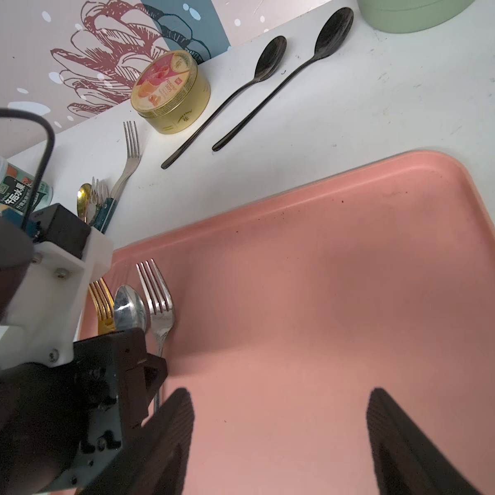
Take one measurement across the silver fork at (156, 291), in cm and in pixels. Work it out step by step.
Real size: about 8.2 cm
Edges: (149, 261), (167, 336)
Size in pixels = sqrt((167 - 149)^2 + (336 - 261)^2) = 77 px
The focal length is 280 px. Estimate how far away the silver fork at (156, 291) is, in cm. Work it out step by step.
Depth = focal length * real size / size in pixels = 280 * 8.2 / 77 = 29.8 cm
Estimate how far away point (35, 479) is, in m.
0.115
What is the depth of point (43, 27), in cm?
38.5
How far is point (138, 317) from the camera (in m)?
0.266
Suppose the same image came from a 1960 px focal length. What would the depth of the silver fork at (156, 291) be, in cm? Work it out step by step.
Depth = focal length * real size / size in pixels = 1960 * 8.2 / 77 = 208.7 cm
